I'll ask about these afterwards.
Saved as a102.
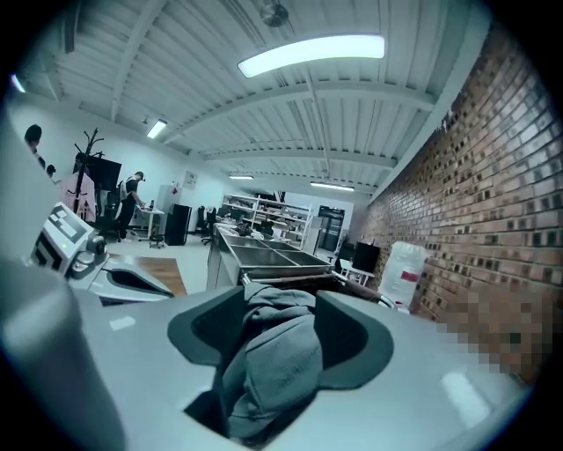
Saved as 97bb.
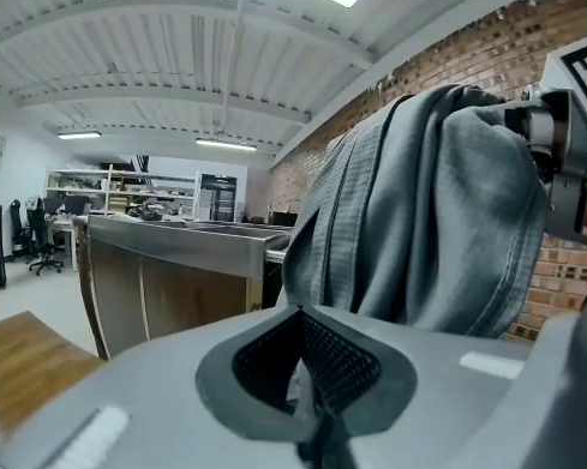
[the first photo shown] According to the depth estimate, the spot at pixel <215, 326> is 2 in from the camera.
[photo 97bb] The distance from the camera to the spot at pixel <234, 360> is 2 in.
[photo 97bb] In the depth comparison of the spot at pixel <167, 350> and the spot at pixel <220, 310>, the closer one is the spot at pixel <167, 350>.
